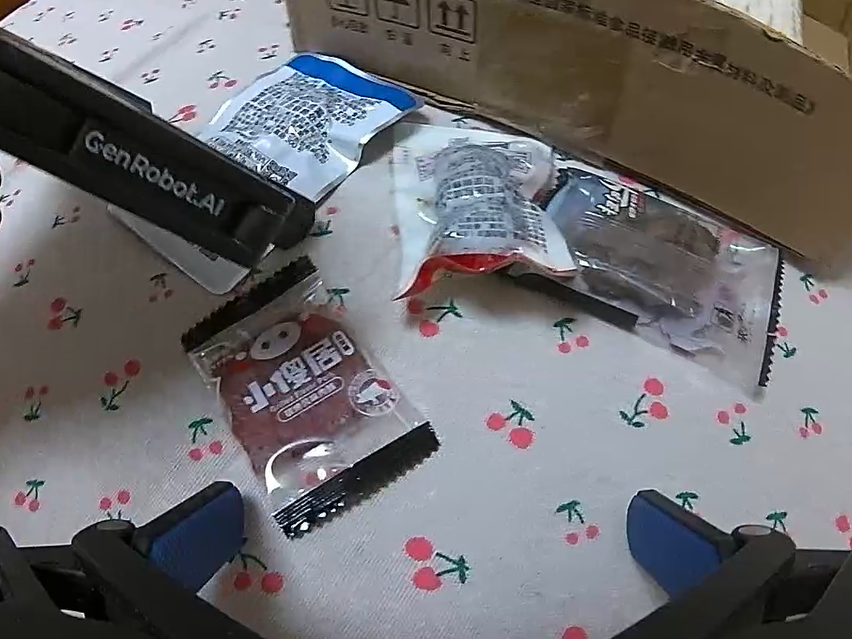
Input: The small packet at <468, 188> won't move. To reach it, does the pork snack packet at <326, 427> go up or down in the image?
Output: Up.
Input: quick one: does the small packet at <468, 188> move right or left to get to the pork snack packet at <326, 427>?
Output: Left.
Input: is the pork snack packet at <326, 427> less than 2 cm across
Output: No.
